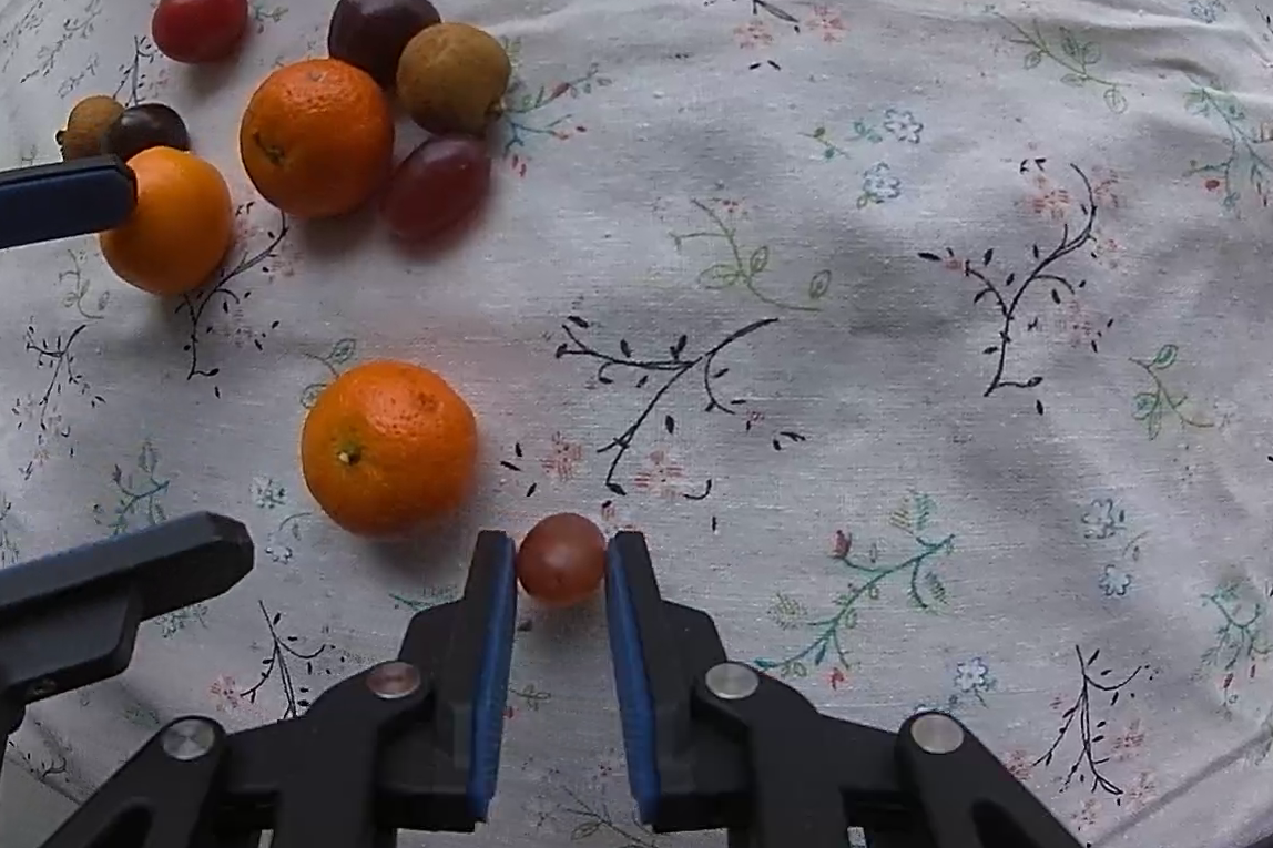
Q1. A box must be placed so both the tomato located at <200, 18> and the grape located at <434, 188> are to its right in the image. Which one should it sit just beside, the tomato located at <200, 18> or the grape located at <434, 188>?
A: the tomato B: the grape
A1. A

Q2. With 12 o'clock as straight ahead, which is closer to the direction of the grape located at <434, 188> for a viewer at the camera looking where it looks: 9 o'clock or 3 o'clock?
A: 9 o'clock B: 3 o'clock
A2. A

